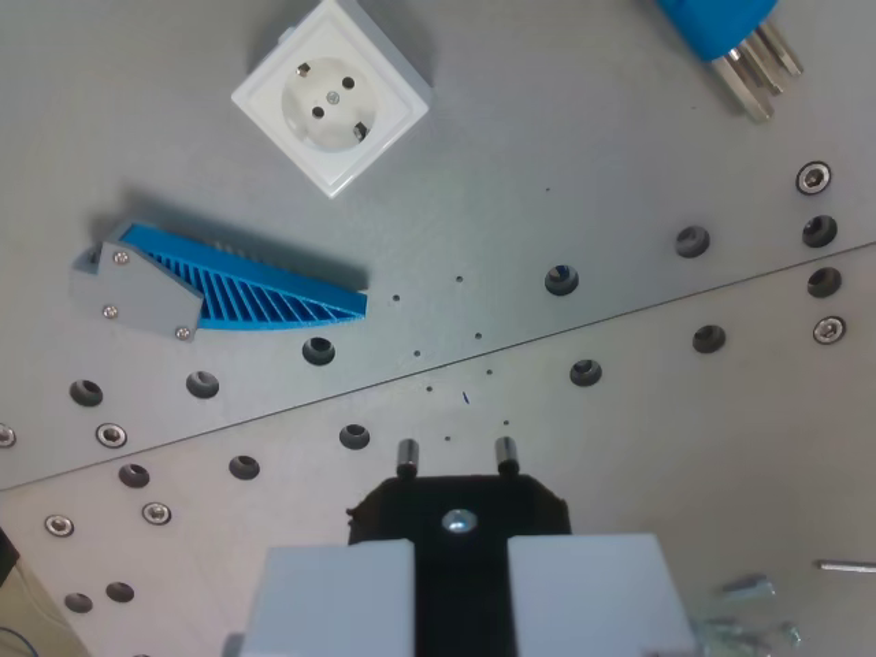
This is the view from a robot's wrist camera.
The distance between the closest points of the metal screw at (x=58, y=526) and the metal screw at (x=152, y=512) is 0.04 m.
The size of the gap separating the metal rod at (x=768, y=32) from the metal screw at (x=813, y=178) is 0.05 m.
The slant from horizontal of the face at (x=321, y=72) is 34°.
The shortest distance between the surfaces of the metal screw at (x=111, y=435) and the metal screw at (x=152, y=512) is 0.04 m.
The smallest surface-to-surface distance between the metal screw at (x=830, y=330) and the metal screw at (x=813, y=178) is 0.07 m.
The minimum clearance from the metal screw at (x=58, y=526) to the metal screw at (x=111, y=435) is 0.06 m.
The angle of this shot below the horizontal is 64°.
